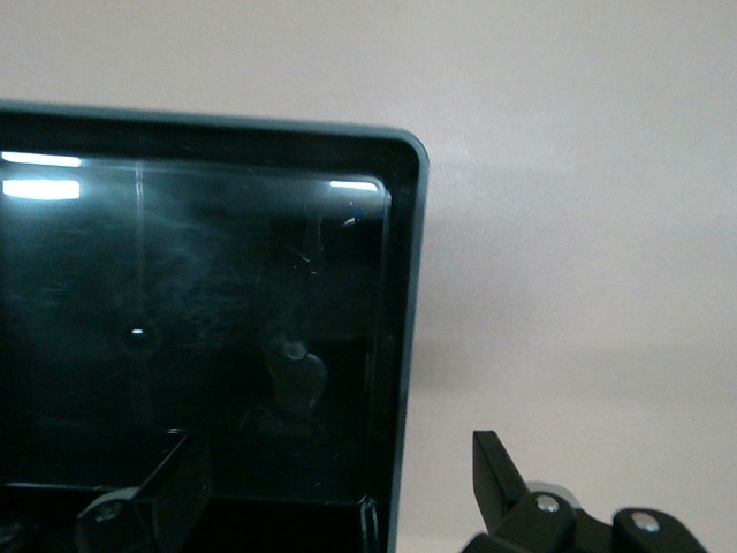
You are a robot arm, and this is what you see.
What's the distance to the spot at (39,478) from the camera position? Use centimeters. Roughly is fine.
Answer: It's 30 centimeters away.
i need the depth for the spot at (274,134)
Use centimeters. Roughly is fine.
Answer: Looks like 19 centimeters.
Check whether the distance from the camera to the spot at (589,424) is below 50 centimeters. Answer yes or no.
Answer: Yes
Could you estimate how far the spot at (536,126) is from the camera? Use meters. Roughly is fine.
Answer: 0.26 meters, roughly.
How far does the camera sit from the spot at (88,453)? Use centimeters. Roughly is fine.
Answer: Approximately 30 centimeters.
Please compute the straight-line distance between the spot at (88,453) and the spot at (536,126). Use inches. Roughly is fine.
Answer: 14 inches or so.
